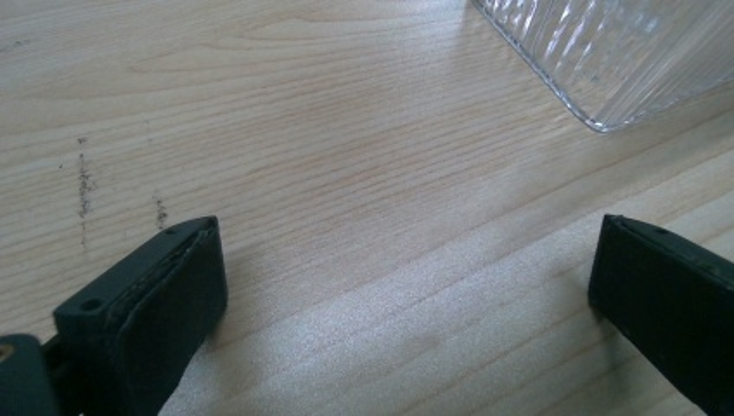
### Could you estimate how far the surface at (135, 42) is from the camera?
Roughly 5.6 in.

### how far away is the surface at (238, 278) from the surface at (57, 170)
Roughly 2.8 in.

### depth of the surface at (386, 70) relative to the surface at (238, 278), how much more
Roughly 1.4 in.

### What is the distance between the camera and the surface at (57, 170)?
Roughly 4.6 in.

### What is the distance between the camera and the surface at (426, 191)?
Roughly 4.7 in.

